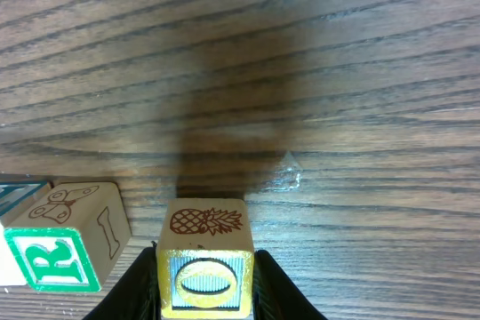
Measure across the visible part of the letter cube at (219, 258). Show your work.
Actual size: about 2.8 cm
Opposite edges: (157, 258), (253, 258)
Size in the image = 253 - 157 = 96 px
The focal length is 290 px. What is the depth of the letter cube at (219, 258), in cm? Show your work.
Distance = focal length * actual size / size in the image = 290 * 2.8 / 96 = 8.5 cm
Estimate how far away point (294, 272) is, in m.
0.129
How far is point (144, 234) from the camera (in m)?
0.131
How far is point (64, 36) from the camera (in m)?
0.100
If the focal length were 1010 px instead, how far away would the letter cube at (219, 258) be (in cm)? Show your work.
Distance = focal length * actual size / size in the image = 1010 * 2.8 / 96 = 29.5 cm
